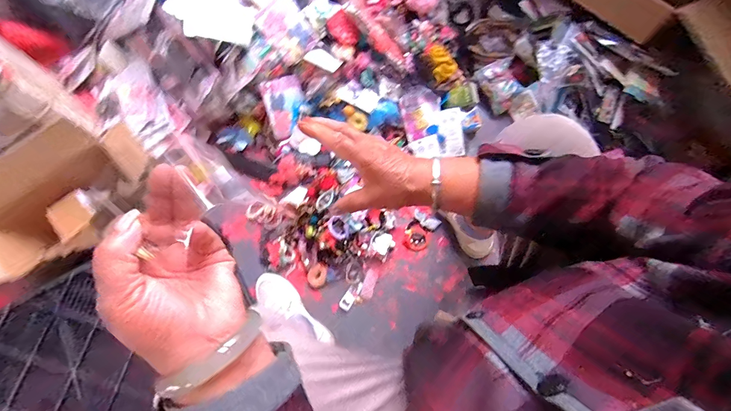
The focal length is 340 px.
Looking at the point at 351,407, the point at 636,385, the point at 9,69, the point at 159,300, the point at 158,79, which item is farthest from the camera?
the point at 158,79

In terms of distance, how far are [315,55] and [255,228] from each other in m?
0.481

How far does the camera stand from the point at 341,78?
875 millimetres

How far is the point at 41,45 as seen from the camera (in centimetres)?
100.7

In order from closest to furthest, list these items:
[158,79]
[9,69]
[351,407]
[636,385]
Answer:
[636,385] < [351,407] < [9,69] < [158,79]

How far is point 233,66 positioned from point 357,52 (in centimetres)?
31.4

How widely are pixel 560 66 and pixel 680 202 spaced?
67.9 centimetres

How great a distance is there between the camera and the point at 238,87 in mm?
849

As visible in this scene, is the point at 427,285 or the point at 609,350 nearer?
the point at 609,350

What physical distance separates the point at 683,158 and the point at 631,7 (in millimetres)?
413

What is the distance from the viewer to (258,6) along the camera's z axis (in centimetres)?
83.0

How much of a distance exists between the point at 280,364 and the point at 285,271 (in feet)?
1.999

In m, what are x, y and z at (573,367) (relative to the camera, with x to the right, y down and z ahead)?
(0.128, 0.100, 0.209)

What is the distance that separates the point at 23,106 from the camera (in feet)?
2.410

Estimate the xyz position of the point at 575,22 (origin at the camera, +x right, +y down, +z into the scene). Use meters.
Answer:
(0.524, -0.455, 0.843)

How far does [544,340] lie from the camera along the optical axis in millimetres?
236

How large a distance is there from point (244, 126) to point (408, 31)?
1.745ft

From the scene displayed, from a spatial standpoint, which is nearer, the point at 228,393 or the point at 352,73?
the point at 228,393

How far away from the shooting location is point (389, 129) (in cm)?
91.7

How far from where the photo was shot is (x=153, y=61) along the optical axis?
87.3 cm

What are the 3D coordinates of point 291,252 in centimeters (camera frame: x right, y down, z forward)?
(-18.7, 11.7, 85.0)

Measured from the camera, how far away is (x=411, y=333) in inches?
31.83

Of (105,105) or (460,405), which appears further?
(105,105)
